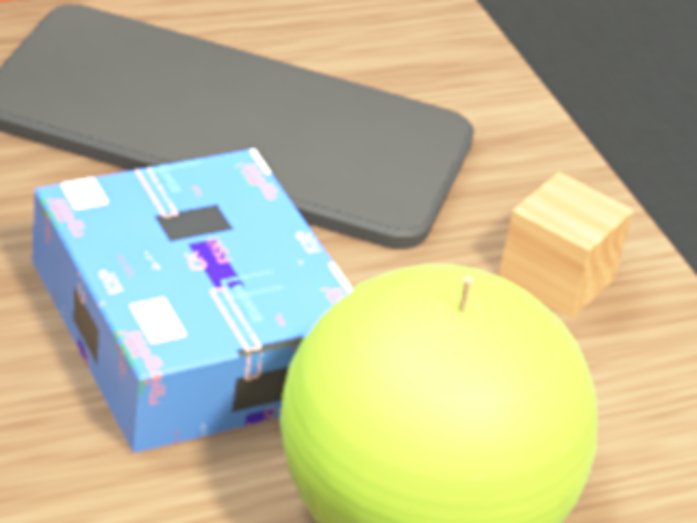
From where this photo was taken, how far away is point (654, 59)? 239.8 centimetres
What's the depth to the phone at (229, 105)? 65.7 centimetres
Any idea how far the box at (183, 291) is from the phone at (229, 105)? 12.4 centimetres
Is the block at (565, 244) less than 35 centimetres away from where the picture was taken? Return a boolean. False
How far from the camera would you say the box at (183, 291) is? 54.9 centimetres
